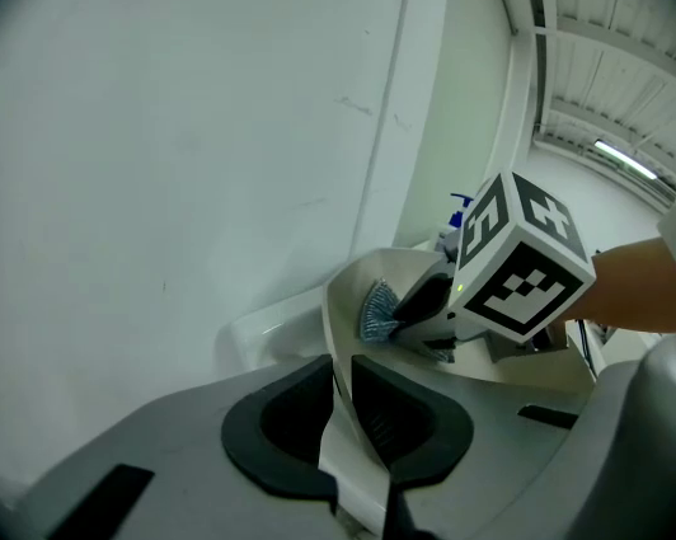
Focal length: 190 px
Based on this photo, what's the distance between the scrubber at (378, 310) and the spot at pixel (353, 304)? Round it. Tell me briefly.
Around 4 centimetres, point to point.

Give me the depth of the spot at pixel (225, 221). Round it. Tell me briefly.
13 centimetres or so.

